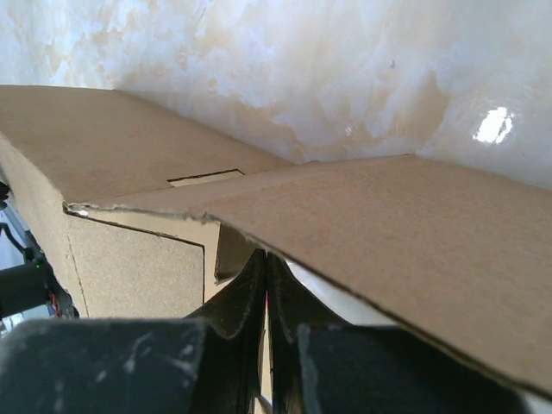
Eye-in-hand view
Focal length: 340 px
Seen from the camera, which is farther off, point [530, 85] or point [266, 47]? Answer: Point [266, 47].
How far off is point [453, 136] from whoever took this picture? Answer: 10.3cm.
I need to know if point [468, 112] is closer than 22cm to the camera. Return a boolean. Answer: True
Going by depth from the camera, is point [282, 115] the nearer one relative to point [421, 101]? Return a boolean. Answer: False
